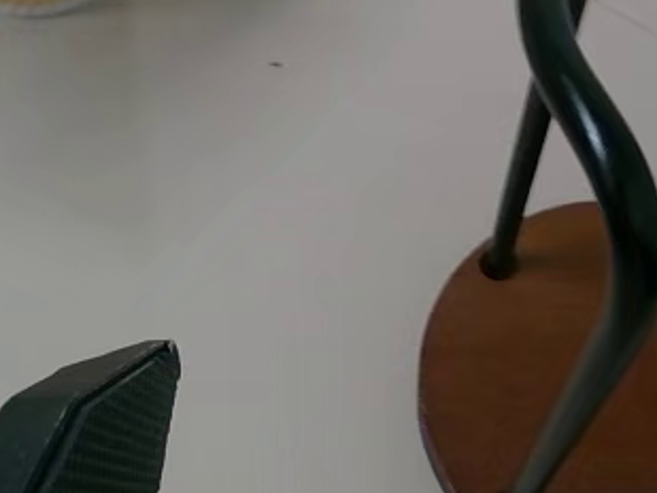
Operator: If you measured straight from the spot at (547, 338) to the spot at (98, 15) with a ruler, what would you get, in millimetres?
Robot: approx. 179 millimetres
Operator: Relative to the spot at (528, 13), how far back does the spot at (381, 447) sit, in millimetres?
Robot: approx. 108 millimetres
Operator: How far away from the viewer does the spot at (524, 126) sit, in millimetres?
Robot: approx. 176 millimetres
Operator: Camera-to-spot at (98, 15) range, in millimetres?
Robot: approx. 282 millimetres
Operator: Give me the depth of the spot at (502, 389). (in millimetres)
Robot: approx. 202 millimetres
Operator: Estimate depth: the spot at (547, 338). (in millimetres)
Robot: approx. 209 millimetres
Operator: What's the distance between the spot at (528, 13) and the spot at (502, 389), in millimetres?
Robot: approx. 126 millimetres
